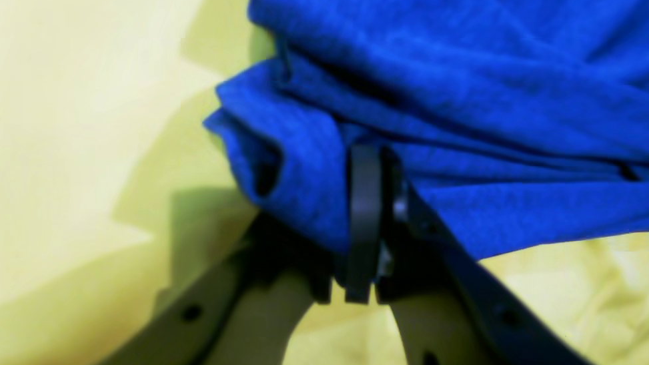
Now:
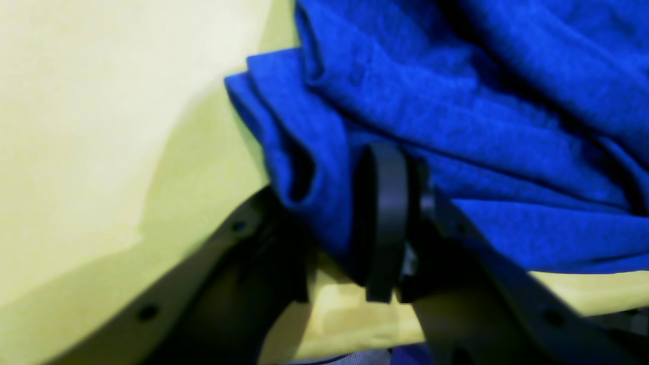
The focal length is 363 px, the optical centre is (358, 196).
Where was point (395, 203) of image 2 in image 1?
moved
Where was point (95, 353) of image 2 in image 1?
on the gripper
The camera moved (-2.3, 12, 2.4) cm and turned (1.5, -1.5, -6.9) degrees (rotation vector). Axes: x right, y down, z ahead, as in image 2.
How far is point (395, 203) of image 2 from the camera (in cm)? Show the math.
In image 1: it moved, so can't triangulate
Depth by eye ≈ 8.9 cm
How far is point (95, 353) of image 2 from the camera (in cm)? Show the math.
In image 1: it moves with the camera, so can't triangulate
Depth by eye ≈ 5.2 cm
